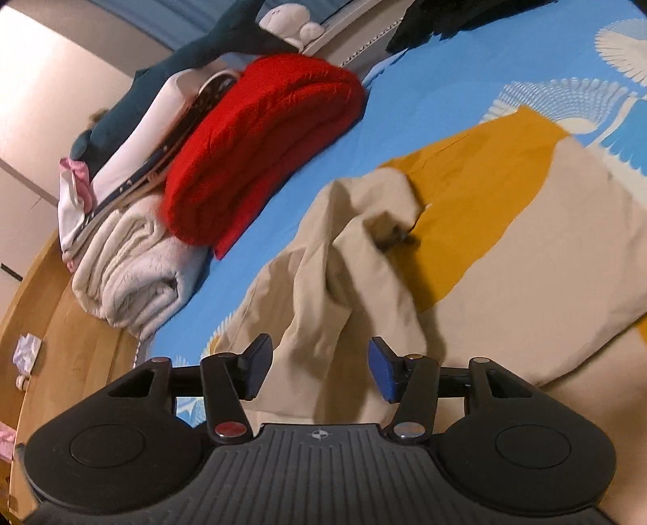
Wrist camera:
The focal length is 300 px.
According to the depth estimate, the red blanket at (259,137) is 590 millimeters from the camera.
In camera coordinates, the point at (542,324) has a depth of 184 millimeters.
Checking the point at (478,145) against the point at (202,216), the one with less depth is the point at (478,145).
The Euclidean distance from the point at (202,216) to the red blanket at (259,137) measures 258 millimeters.
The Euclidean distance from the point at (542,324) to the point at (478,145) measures 232 millimeters.
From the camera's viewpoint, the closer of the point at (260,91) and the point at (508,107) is the point at (508,107).
